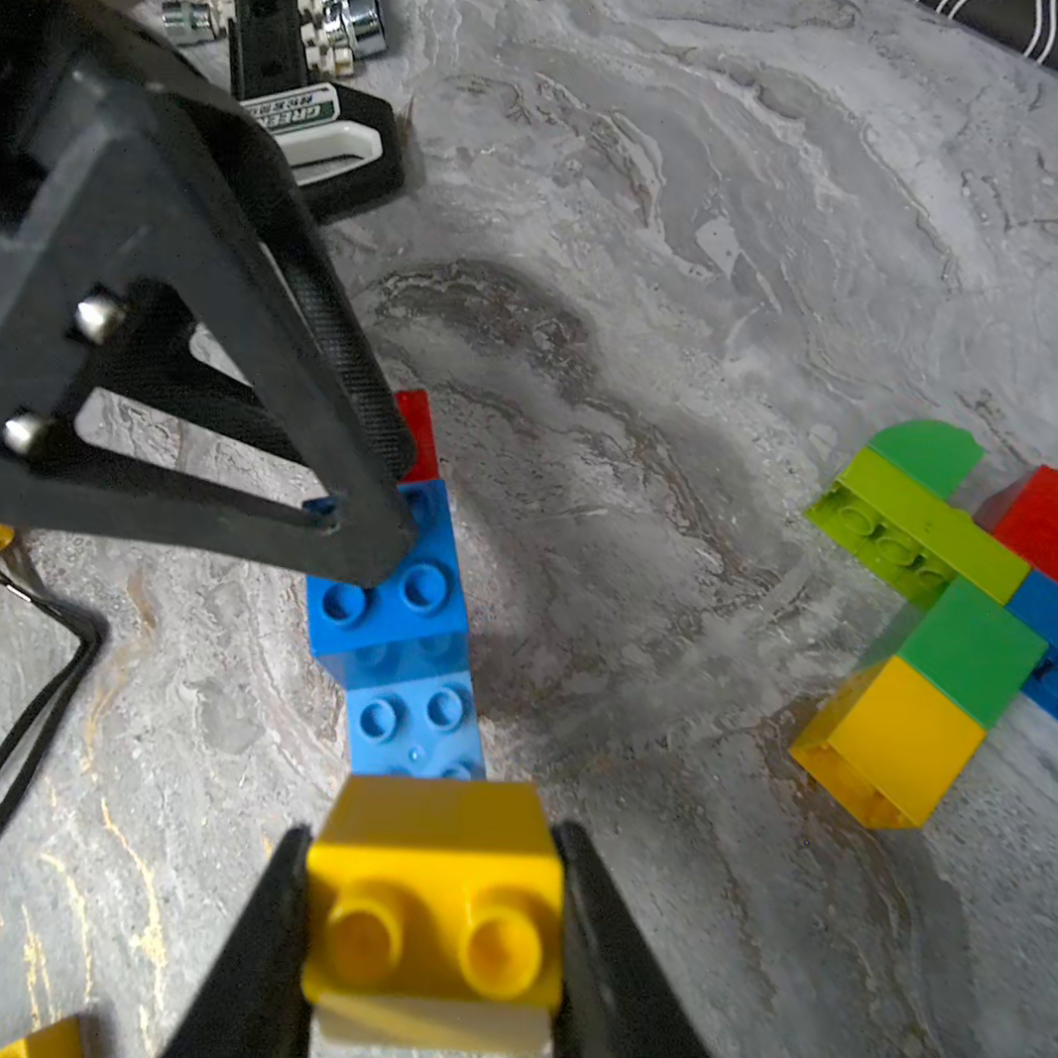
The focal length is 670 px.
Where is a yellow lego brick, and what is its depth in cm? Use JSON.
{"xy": [888, 745], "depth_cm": 21.0}
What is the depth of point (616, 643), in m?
0.260
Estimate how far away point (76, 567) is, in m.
0.288
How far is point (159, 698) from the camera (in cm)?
26.3
